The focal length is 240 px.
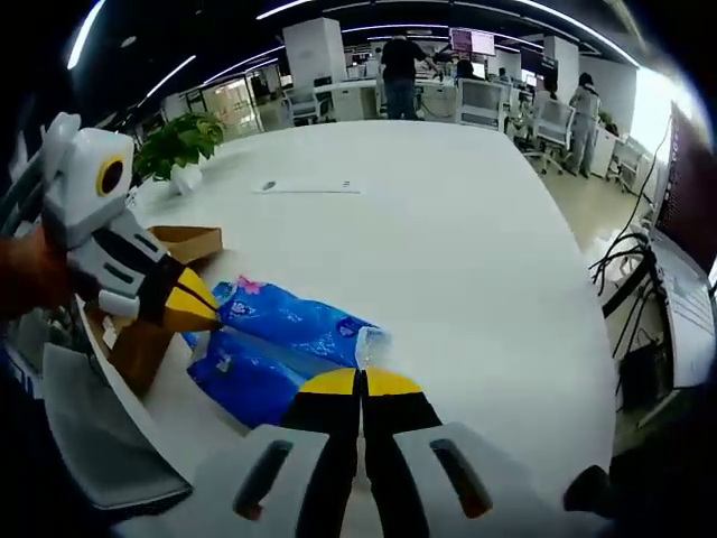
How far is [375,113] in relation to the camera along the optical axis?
9.363 feet

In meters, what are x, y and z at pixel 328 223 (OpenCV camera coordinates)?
(-0.053, -0.072, 0.405)

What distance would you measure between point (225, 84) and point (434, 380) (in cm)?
722.9

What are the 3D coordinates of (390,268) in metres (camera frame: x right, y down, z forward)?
(0.042, 0.005, 0.320)

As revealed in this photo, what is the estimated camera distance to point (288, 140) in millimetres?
829

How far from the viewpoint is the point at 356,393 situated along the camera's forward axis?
0.086 meters

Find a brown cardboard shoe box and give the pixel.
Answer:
(139, 350)

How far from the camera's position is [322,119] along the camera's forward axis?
291.9 cm

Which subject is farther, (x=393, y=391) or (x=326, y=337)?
(x=326, y=337)

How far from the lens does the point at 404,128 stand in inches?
29.64

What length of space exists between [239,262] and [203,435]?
0.928 feet

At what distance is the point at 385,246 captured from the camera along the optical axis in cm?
35.1

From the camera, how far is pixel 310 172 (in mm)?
569

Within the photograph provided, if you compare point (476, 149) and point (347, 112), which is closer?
point (476, 149)

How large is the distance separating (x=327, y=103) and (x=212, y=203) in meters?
3.075

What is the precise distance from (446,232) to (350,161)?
0.351 metres

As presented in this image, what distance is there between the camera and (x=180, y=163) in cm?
56.1

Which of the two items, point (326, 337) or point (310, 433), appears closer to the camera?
point (310, 433)
